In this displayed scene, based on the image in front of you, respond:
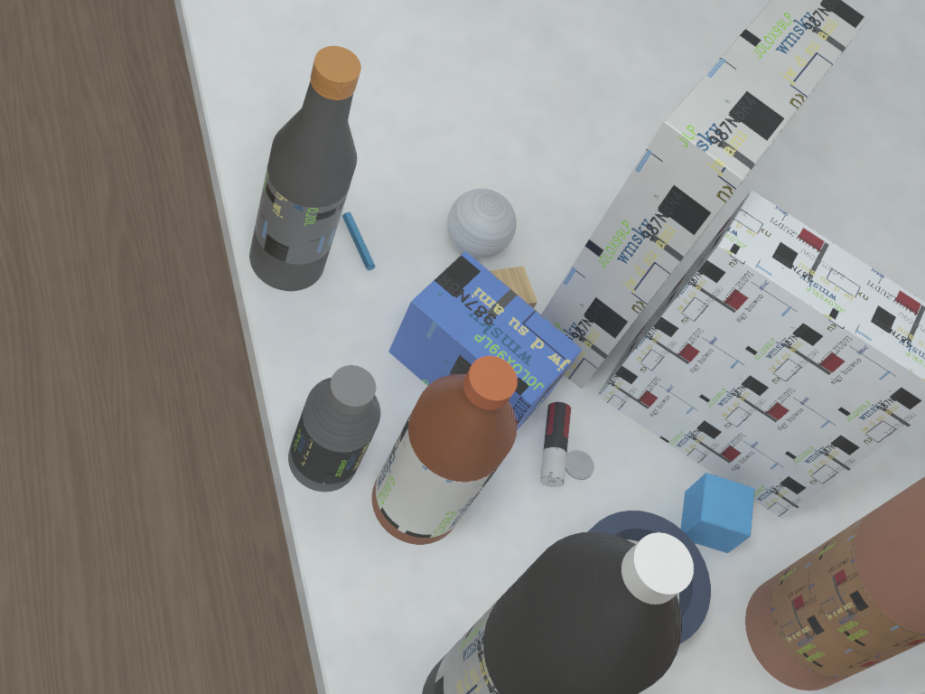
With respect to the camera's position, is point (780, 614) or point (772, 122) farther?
point (780, 614)

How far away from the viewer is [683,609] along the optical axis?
894mm

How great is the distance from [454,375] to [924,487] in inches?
11.58

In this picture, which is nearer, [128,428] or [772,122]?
[772,122]

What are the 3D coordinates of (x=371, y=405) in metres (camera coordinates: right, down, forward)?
(-0.060, 0.039, 0.808)

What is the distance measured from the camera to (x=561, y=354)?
89.3cm

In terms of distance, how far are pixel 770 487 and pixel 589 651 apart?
389mm

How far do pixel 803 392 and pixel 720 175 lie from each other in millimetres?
190

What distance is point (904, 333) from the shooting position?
0.795 metres

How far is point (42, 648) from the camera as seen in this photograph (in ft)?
4.998

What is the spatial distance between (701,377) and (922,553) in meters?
0.222

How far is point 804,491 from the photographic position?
3.046 ft

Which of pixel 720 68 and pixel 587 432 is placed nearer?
pixel 720 68

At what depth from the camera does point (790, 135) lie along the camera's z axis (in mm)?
1182

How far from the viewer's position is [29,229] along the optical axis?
5.894 feet

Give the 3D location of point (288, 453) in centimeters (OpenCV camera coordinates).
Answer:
(-12.6, 7.7, 88.4)

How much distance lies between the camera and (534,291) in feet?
3.322
